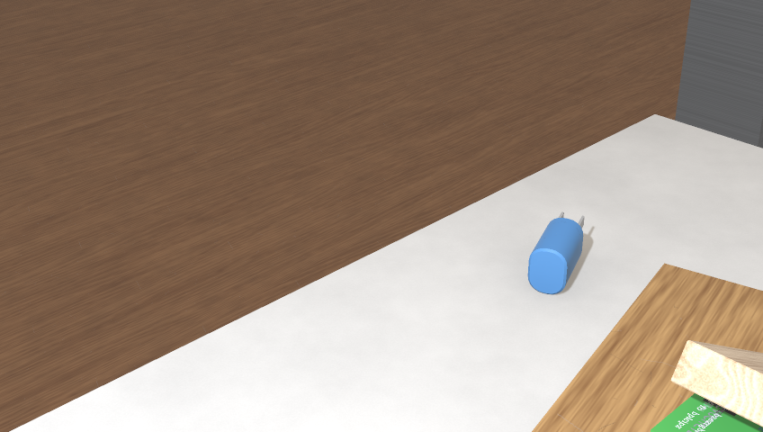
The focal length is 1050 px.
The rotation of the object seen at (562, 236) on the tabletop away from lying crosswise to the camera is 67°.
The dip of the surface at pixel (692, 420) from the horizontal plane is 0°.
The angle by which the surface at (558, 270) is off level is 90°.
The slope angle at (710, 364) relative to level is 59°.
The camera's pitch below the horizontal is 28°.
